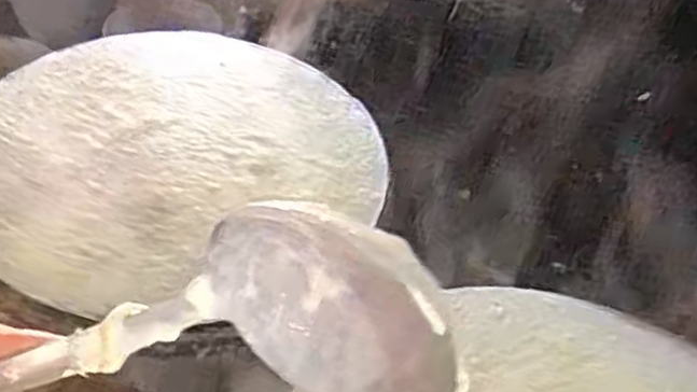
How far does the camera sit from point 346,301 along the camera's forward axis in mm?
295

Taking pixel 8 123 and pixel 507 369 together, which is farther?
pixel 8 123

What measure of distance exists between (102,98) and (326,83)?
0.745 ft

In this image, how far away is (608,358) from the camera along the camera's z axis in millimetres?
617

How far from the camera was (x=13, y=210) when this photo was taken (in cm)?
62.9

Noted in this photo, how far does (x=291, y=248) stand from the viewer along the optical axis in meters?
0.284

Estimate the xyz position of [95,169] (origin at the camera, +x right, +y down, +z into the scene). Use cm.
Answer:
(-22.4, -2.3, 67.3)

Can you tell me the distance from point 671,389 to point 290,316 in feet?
1.325

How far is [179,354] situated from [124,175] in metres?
0.175

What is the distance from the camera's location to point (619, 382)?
602 millimetres

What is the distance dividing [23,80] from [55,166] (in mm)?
142

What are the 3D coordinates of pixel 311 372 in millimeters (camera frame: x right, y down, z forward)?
(-15, 66, 300)

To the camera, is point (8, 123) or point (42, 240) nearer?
point (42, 240)

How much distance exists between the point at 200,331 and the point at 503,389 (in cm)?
22.2

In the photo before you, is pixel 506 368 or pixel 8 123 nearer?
pixel 506 368

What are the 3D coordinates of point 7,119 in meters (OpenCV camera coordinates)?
(-0.324, -0.073, 0.710)

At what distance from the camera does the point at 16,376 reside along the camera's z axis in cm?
28.1

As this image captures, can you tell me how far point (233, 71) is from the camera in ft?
2.654

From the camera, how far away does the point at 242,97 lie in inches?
30.12

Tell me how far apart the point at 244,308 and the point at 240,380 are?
30.9 centimetres

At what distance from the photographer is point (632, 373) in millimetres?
610
